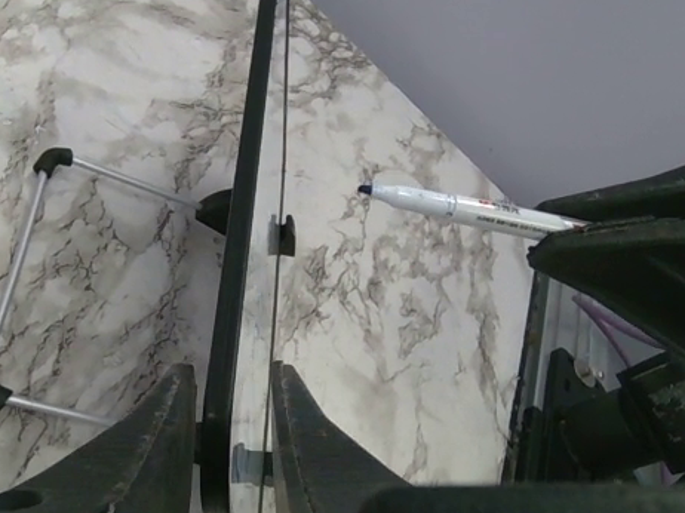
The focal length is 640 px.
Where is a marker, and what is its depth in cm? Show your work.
Pixel: (482, 214)
Opposite edges: (359, 188), (565, 231)
Size in pixels = sqrt((565 - 359)^2 + (231 - 188)^2) = 210 px
Physical size ≈ 7.4 cm
Distance from the camera = focal length * physical size / size in pixels = 640 * 7.4 / 210 = 22.6 cm
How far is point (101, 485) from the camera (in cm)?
7.8
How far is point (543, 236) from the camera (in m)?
0.228
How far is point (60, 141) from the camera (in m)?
0.387
